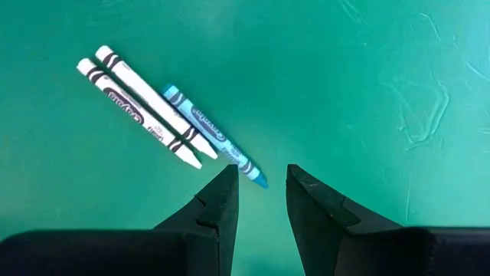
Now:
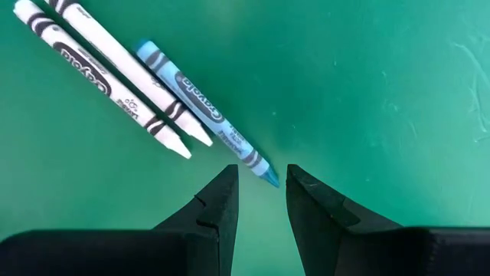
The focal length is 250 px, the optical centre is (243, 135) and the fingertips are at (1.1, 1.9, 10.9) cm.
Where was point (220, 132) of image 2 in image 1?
[223, 148]
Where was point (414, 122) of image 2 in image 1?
[363, 137]
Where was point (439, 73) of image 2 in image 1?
[376, 103]
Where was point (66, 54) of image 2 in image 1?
[113, 95]
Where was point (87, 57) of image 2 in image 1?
[127, 97]
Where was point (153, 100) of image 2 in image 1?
[174, 127]
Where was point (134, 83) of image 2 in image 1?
[160, 115]
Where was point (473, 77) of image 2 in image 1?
[399, 106]
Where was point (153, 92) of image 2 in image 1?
[174, 121]
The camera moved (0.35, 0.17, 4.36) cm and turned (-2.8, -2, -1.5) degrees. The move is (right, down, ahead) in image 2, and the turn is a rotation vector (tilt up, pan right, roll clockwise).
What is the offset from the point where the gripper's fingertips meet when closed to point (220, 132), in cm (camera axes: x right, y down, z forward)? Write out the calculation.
Match in image 1: (223, 148)
Lens distortion: small
Without the rotation = (223, 148) rotated by (2.8, 2, 1.5) degrees = (232, 135)
Disparity in x = 232 - 220 = 12 px
Pixels from centre = 232 - 243 = -11 px
Depth = (focal length * move right - pixels from centre * move ahead) / disparity = (250 * 0.35 - (-11) * 4.36) / 12 = (87.5 - (-47.96)) / 12 = 135.46 / 12 = 11.3 cm
Right of the camera = (x - centre x) * depth / focal length = (220 - 243) * 11.3 / 250 = -1.0 cm
Down from the camera = (y - centre y) * depth / focal length = (132 - 135) * 11.3 / 250 = -0.1 cm
From the fingertips = (right, down, depth) - fingertips = (-1.0, -0.1, 11.3) - (1.1, 1.9, 10.9) = (-2.1, -2.0, 0.4) cm
Would closing now pinch that exact spot? maybe
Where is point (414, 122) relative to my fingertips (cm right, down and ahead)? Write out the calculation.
Match in image 1: (363, 137)
Lens distortion: small
Without the rotation = (363, 137) rotated by (2.8, 2, 1.5) degrees = (374, 128)
Disparity in x = 374 - 414 = -40 px
Pixels from centre = 374 - 243 = 131 px
Depth = (focal length * move right - pixels from centre * move ahead) / disparity = (250 * 0.35 - 131 * 4.36) / (-40) = (87.5 - 571.16) / (-40) = -483.66 / (-40) = 12.1 cm
Right of the camera = (x - centre x) * depth / focal length = (414 - 243) * 12.1 / 250 = 8.3 cm
Down from the camera = (y - centre y) * depth / focal length = (122 - 135) * 12.1 / 250 = -0.6 cm
From the fingertips = (right, down, depth) - fingertips = (8.3, -0.6, 12.1) - (1.1, 1.9, 10.9) = (7.2, -2.5, 1.2) cm
Would closing now pinch that exact spot? no
